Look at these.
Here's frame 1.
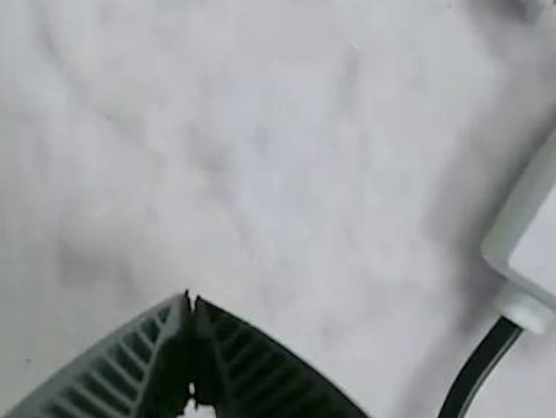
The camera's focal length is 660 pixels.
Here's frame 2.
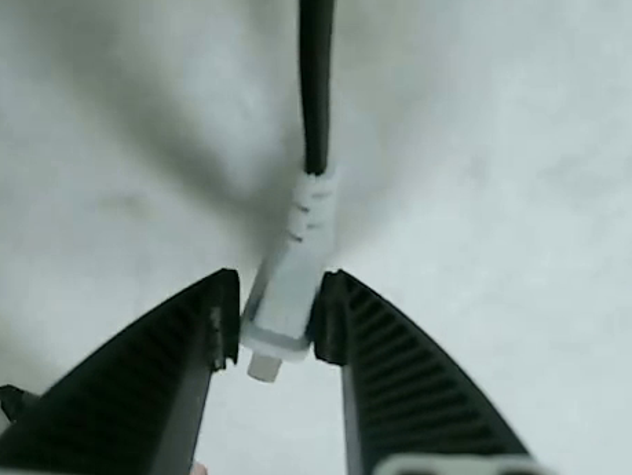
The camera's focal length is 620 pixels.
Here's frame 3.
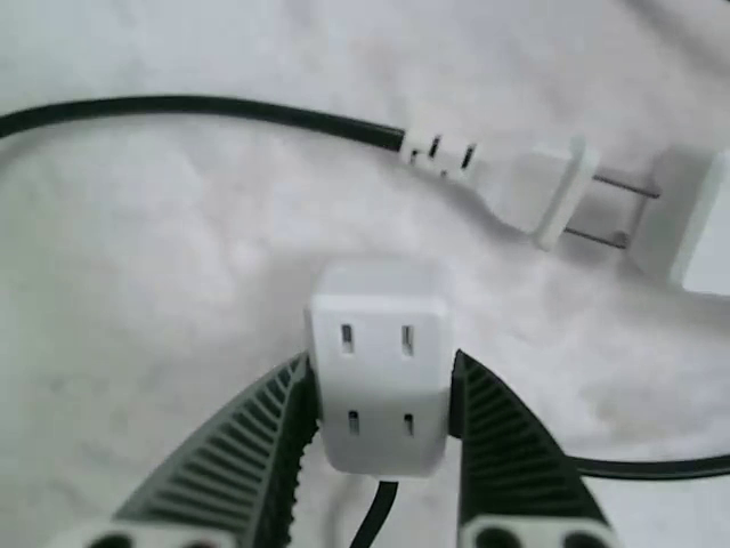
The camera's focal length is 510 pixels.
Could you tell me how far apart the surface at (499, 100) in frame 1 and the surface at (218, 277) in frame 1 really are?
about 7.7 cm

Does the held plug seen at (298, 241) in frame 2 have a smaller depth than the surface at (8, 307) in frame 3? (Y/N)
Y

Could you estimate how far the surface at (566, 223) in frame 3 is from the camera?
about 11.0 cm

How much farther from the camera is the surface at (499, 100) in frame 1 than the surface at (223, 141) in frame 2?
4.2 cm

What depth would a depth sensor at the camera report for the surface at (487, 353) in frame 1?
about 14.9 cm

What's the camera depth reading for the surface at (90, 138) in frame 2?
about 11.8 cm

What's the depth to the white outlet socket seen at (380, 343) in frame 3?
about 10.4 cm

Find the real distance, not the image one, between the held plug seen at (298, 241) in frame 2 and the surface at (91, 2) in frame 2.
about 5.4 cm

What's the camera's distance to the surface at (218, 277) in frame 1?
about 16.1 cm

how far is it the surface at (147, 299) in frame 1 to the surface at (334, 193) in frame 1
about 5.3 cm

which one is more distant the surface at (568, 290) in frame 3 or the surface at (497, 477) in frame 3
the surface at (568, 290) in frame 3

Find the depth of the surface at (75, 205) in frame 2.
about 13.2 cm

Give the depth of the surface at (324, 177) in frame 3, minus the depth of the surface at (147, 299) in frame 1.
-4.0 cm

